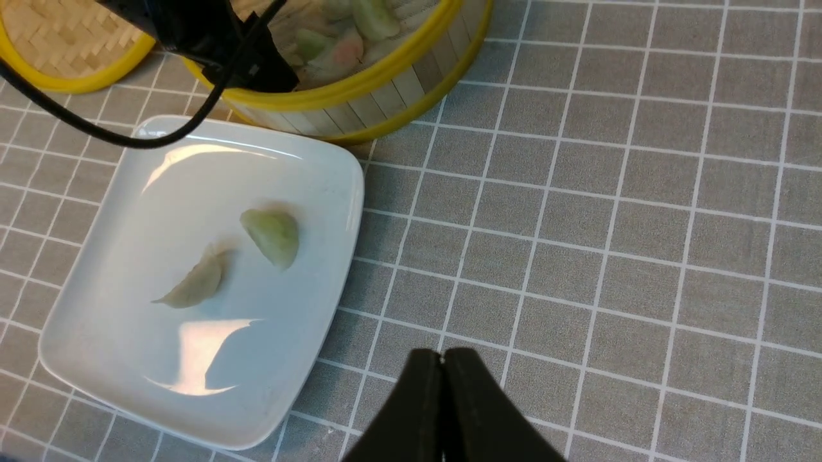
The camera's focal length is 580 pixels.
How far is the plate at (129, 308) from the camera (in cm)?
43.6
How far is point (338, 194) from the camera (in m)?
0.45
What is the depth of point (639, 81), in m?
0.42
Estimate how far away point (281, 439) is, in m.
0.41
